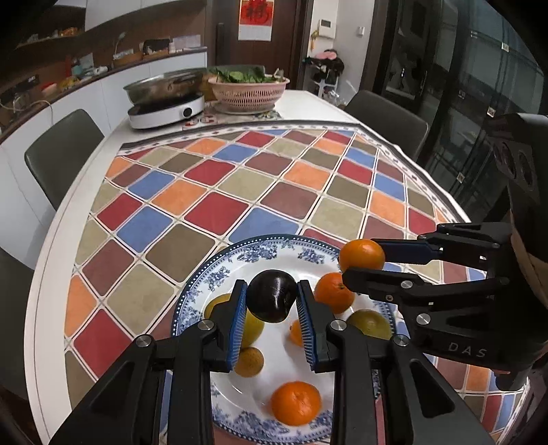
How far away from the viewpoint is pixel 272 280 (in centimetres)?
10.8

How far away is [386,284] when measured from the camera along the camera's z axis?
0.349 ft

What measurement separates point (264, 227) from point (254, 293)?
16.7 centimetres

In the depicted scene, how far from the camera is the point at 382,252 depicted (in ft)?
0.44

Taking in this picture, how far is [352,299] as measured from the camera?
18.2 centimetres

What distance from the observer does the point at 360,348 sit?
0.06m

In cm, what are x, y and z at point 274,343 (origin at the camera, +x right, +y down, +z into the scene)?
(0.2, 10.1, 17.3)

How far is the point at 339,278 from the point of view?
188 mm

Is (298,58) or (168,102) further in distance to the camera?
(298,58)

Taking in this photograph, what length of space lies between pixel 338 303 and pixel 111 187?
415 mm

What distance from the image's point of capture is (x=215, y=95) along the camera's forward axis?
1.664 feet

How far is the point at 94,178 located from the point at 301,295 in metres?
0.48

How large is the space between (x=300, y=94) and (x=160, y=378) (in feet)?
3.42

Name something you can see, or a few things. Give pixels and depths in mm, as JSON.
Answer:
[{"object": "dark plum", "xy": [272, 300], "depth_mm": 101}, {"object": "blue-and-white plate", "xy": [260, 252], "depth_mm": 230}]

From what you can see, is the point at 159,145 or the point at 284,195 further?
the point at 159,145

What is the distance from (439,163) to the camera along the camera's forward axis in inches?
40.03

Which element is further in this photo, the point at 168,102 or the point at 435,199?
the point at 168,102

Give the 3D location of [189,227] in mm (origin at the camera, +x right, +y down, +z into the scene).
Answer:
(-107, -6, 258)
